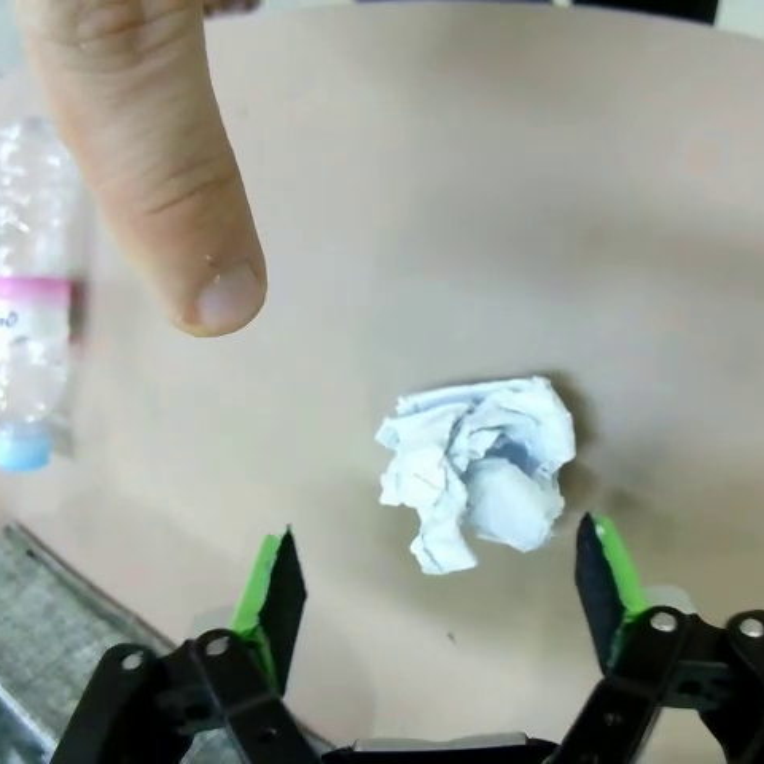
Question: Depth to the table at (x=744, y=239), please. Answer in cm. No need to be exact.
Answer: 14 cm

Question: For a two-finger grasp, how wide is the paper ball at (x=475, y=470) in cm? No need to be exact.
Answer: 5 cm

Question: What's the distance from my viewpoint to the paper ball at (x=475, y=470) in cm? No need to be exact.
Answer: 15 cm

